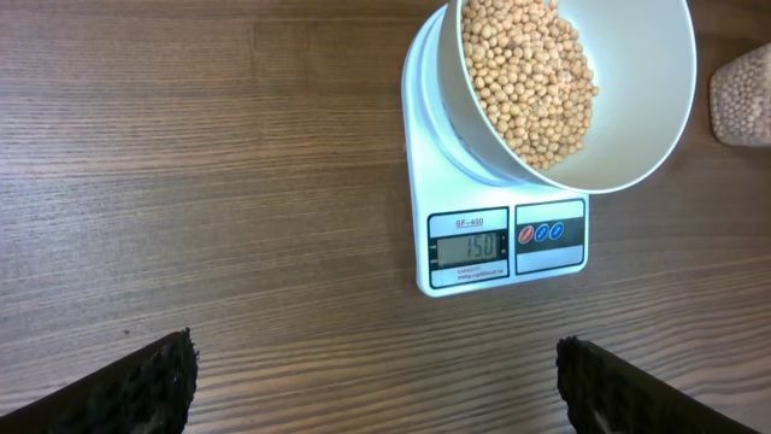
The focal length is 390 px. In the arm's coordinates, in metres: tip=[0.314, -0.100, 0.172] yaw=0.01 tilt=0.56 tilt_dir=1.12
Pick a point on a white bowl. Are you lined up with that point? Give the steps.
White bowl: pixel (639, 41)
Spot straight below the gripper: (312, 277)
Gap right in the image ≈ 0.209 m
Gap up in the image ≈ 0.163 m
Image right, in the arm's axes = (cos(yaw), sin(yaw)) = (cos(0.01), sin(0.01)) = (1.000, 0.010)
Image up, in the arm's axes = (-sin(yaw), cos(yaw)) = (-0.010, 1.000)
Move = gap right * image right + gap up * image up = 0.209 * (1.000, 0.010) + 0.163 * (-0.010, 1.000) = (0.207, 0.165) m
Target = tip + move = (0.314, -0.100) + (0.207, 0.165) = (0.521, 0.065) m
Distance to move = sqrt(0.207^2 + 0.165^2) = 0.265 m
Lined up (within 0.02 m)? 0.265 >= 0.02, so no
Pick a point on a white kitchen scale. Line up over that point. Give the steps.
White kitchen scale: pixel (501, 227)
Spot straight below the gripper: (312, 277)
Gap right in the image ≈ 0.138 m
Gap up in the image ≈ 0.037 m
Image right, in the arm's axes = (cos(yaw), sin(yaw)) = (cos(0.01), sin(0.01)) = (1.000, 0.010)
Image up, in the arm's axes = (-sin(yaw), cos(yaw)) = (-0.010, 1.000)
Move = gap right * image right + gap up * image up = 0.138 * (1.000, 0.010) + 0.037 * (-0.010, 1.000) = (0.138, 0.038) m
Target = tip + move = (0.314, -0.100) + (0.138, 0.038) = (0.452, -0.062) m
Distance to move = sqrt(0.138^2 + 0.038^2) = 0.143 m
Already lined up (within 0.02 m)? 0.143 >= 0.02, so no
